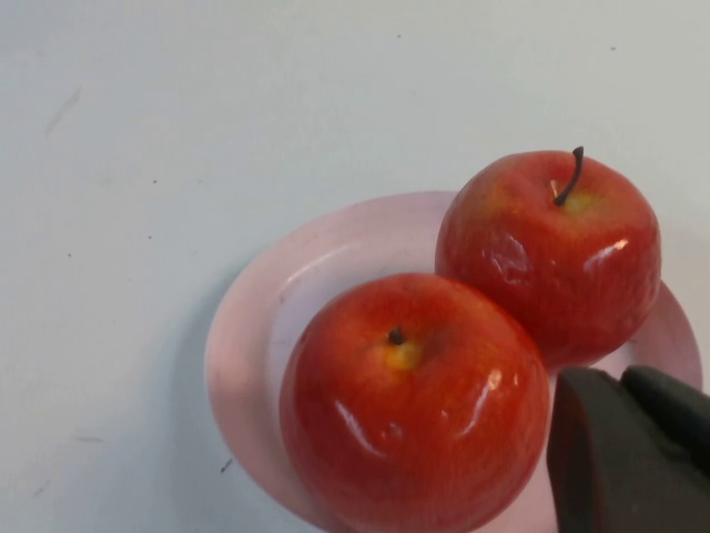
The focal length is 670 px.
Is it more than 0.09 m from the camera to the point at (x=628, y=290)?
yes

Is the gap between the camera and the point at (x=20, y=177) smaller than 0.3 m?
no

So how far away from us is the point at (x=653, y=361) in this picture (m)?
0.256 m

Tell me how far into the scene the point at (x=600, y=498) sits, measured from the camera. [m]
0.074 m

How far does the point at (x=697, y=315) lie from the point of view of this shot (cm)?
28.0 cm

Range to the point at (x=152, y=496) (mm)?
242 mm

